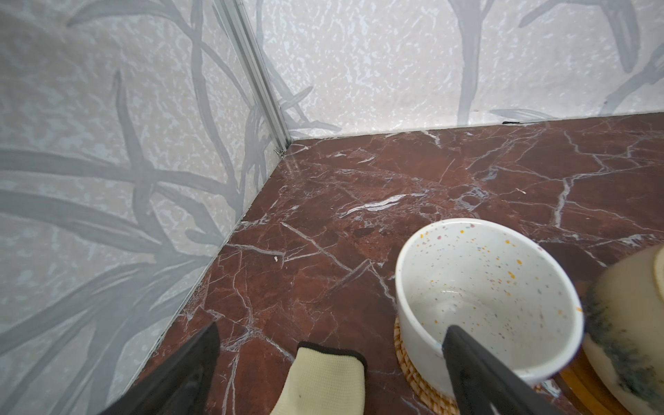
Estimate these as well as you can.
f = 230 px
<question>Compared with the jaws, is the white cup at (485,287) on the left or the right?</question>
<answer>right</answer>
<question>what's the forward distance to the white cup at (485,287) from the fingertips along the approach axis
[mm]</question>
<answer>approx. 80 millimeters</answer>
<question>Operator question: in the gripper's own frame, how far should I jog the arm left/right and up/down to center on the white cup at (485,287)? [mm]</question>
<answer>right: 129 millimeters / down: 54 millimeters</answer>
